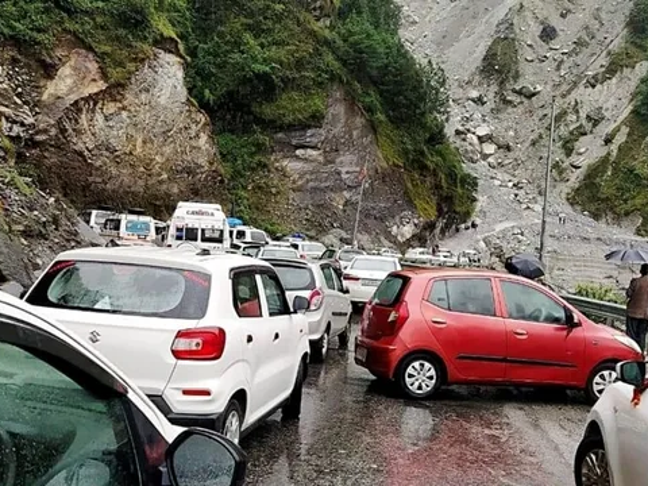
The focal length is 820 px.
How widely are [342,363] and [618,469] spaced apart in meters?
8.79

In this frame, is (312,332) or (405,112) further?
(405,112)

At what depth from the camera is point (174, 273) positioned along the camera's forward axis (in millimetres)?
6419

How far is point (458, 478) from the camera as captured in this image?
706cm

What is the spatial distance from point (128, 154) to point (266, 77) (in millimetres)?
14657

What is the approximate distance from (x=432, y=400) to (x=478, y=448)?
7.88 feet

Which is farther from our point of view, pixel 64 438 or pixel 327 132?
pixel 327 132

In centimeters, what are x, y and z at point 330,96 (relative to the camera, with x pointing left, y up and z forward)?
(-40, 963, 5361)

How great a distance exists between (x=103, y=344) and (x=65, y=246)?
16.3 meters

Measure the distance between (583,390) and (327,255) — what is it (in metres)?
19.9

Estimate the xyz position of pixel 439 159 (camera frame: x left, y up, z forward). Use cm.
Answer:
(-894, 643, 6294)

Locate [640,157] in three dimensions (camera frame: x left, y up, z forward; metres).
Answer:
(-30.68, 8.31, 78.13)

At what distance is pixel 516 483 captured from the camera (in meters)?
6.99

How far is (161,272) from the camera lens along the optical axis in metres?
6.41

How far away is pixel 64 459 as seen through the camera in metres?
2.20

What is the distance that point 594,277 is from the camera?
5164cm

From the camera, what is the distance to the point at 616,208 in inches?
2994

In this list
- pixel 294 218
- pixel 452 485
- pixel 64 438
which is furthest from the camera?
pixel 294 218

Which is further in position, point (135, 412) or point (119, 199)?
point (119, 199)

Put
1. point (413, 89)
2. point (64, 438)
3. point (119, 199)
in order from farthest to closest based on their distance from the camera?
point (413, 89)
point (119, 199)
point (64, 438)

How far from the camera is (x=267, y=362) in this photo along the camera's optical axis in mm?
7379

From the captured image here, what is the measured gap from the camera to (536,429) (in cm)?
923

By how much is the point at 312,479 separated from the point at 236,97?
150ft
